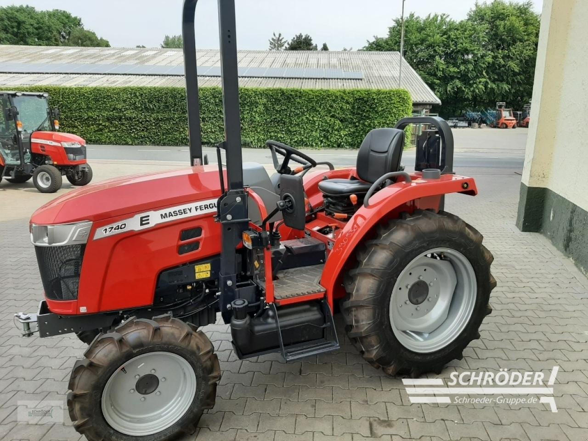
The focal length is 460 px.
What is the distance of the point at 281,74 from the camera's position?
22.1m

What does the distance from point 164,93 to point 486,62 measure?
111 ft

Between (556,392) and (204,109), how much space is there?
17.5m

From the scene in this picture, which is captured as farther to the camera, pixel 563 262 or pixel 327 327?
pixel 563 262

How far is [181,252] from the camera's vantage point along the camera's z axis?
252cm

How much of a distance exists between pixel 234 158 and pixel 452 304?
1766 millimetres

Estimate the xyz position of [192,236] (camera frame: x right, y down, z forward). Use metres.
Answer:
(-0.57, 0.09, 2.54)

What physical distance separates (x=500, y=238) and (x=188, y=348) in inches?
199

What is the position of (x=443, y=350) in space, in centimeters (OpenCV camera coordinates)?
(95, 82, 289)

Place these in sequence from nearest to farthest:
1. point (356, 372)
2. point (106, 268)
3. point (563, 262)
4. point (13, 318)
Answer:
point (106, 268)
point (356, 372)
point (13, 318)
point (563, 262)

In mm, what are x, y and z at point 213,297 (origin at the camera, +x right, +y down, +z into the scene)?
(-489, 469, 2781)

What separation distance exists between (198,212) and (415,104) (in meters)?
22.2

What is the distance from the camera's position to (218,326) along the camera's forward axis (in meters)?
3.65

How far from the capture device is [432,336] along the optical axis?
2951mm

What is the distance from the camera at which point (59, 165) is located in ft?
32.3

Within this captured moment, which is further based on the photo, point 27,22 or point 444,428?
point 27,22

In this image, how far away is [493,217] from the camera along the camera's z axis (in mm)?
7344

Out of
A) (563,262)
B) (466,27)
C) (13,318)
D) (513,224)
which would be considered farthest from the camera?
(466,27)

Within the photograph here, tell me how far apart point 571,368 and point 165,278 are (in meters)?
2.67

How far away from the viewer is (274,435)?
2.39 m

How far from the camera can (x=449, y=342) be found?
9.57 ft

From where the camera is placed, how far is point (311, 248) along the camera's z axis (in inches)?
121

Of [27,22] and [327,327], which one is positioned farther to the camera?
[27,22]
